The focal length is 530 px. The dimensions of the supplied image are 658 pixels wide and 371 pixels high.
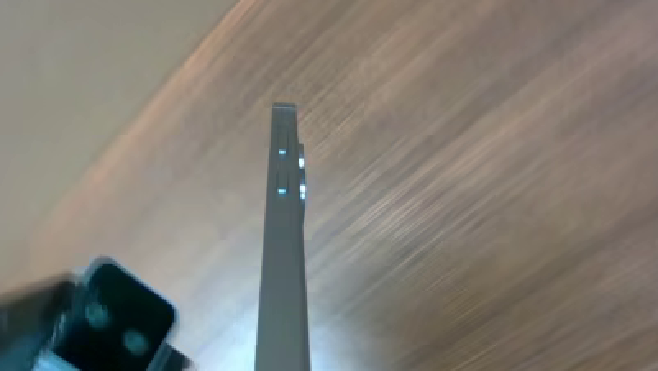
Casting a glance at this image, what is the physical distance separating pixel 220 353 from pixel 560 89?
295 millimetres

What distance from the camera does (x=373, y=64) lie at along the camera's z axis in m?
0.386

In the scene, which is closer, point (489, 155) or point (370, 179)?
point (489, 155)

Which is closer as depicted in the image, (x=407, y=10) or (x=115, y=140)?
(x=407, y=10)

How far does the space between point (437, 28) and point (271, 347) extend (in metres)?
0.320

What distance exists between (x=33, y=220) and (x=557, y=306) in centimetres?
52.4

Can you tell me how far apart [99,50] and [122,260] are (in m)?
0.190

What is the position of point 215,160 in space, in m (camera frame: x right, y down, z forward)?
(-0.096, -0.021, 0.446)

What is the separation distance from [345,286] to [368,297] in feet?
0.061

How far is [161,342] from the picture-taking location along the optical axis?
19.9 cm

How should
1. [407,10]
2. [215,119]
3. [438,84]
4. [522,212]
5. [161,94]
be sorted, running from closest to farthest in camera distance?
[522,212], [438,84], [407,10], [215,119], [161,94]

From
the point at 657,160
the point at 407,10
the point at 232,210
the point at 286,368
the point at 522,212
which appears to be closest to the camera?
the point at 286,368

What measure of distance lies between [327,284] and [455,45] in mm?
179

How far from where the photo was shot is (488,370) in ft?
0.990

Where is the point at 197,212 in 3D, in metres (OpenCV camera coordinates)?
(-0.112, 0.023, 0.446)

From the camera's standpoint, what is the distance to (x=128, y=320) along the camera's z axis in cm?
19.2

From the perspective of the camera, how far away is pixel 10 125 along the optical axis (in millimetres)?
454

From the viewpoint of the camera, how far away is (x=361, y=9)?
40.2 centimetres

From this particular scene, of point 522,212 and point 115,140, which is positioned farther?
point 115,140

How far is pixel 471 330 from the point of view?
12.25 inches

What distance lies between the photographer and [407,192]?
13.83 inches

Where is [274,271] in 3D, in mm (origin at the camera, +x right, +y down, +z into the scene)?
(-11, 17, 101)

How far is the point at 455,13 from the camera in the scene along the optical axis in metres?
0.361
